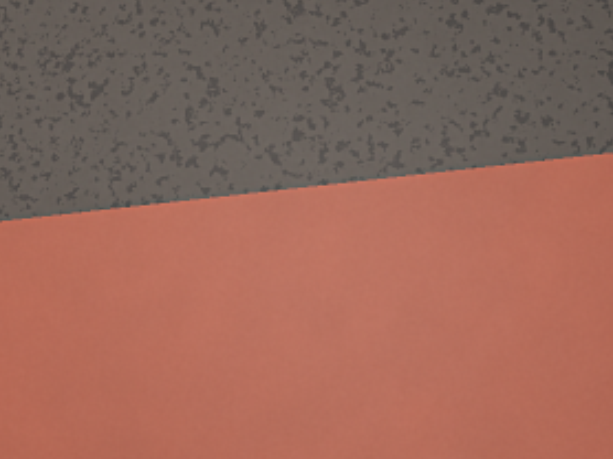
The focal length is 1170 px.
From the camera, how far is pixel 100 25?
1.087 feet

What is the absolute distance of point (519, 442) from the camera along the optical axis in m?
0.297

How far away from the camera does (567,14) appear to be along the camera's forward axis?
320 millimetres

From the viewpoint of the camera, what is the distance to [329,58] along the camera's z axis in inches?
12.72

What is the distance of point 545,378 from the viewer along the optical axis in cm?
29.9

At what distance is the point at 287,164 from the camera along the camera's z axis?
1.044 feet

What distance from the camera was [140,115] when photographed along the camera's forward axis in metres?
0.325
